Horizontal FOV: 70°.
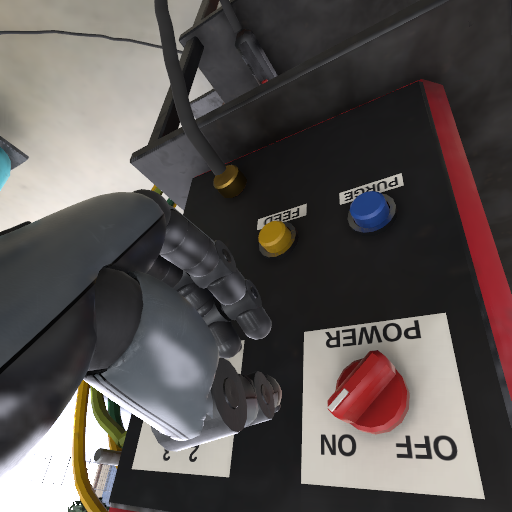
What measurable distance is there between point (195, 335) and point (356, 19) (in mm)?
660

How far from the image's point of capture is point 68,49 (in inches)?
45.50

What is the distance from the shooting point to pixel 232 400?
111mm

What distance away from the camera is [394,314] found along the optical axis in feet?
0.74

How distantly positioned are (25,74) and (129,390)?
5.010 feet

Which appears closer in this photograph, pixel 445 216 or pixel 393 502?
pixel 393 502

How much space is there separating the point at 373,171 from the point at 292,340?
15.2 centimetres

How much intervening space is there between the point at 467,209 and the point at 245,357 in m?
0.19

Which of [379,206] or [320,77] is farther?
[320,77]

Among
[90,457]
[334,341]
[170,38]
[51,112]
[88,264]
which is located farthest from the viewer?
[90,457]

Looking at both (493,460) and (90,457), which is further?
(90,457)

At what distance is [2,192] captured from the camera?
5.866ft

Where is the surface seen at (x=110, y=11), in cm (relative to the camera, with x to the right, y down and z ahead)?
(-42.0, -70.5, 105.0)

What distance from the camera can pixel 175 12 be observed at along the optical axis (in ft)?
3.40

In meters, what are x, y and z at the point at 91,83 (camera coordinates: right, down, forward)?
(-0.564, -0.591, 1.248)

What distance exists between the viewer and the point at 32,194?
178.0cm

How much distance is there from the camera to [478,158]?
0.42 m

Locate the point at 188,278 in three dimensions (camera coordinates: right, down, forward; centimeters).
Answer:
(-3.3, 1.1, 17.9)

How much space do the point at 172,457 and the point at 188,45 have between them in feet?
2.05

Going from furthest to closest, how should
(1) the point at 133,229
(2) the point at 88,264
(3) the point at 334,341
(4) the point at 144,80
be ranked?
(4) the point at 144,80, (3) the point at 334,341, (1) the point at 133,229, (2) the point at 88,264

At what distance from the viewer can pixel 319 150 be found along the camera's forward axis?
348 mm

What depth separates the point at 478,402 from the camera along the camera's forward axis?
18.1 cm

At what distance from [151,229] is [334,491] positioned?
174mm
